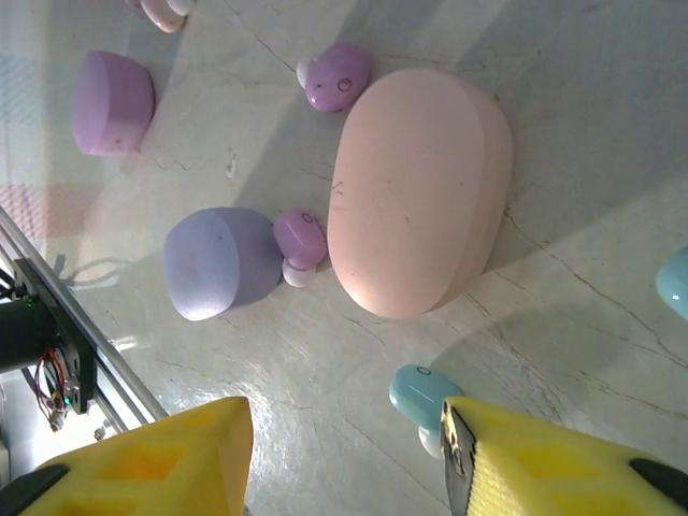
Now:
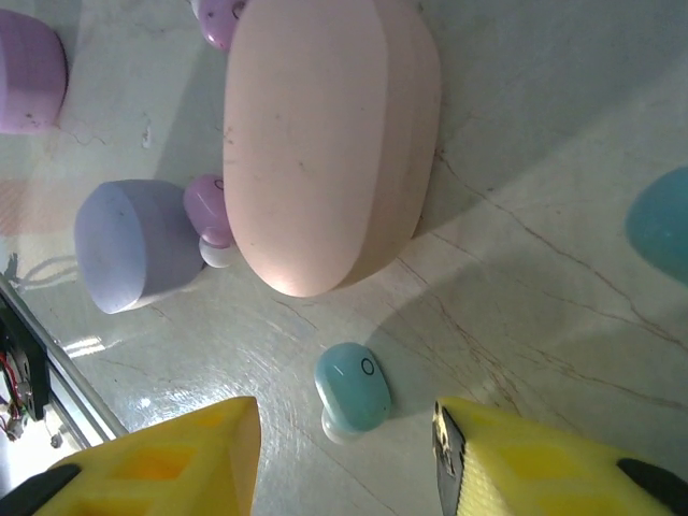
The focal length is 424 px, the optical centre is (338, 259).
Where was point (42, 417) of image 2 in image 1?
[86, 411]
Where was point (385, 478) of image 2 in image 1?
[438, 474]
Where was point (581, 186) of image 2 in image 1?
[621, 246]
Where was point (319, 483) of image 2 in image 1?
[374, 477]
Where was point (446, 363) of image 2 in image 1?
[500, 378]
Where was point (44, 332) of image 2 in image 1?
[96, 331]
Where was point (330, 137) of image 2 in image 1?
[433, 201]
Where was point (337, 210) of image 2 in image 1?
[433, 255]
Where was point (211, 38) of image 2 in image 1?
[313, 100]
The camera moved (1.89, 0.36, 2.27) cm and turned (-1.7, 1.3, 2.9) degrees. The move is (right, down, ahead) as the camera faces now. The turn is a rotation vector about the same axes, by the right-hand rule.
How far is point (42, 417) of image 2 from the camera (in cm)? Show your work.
Match in image 1: (86, 411)
Lens distortion: small
Corrected for the turn = (86, 411) rotated by (1.7, -1.3, -2.9) degrees = (83, 412)
Parallax in x = 83 - 42 = 41 px
Pixels from centre = 83 - 338 = -255 px
Depth = (focal length * move right - pixels from centre * move ahead) / parallax = (424 * 1.89 - (-255) * 2.27) / 41 = (801.36 - (-578.85)) / 41 = 1380.21 / 41 = 33.7 cm
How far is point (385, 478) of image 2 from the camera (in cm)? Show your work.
Match in image 1: (438, 474)
Lens distortion: small
Corrected for the turn = (438, 474) rotated by (1.7, -1.3, -2.9) degrees = (437, 452)
Parallax in x = 437 - 385 = 52 px
Pixels from centre = 437 - 338 = 99 px
Depth = (focal length * move right - pixels from centre * move ahead) / parallax = (424 * 1.89 - 99 * 2.27) / 52 = (801.36 - 224.73) / 52 = 576.63 / 52 = 11.1 cm
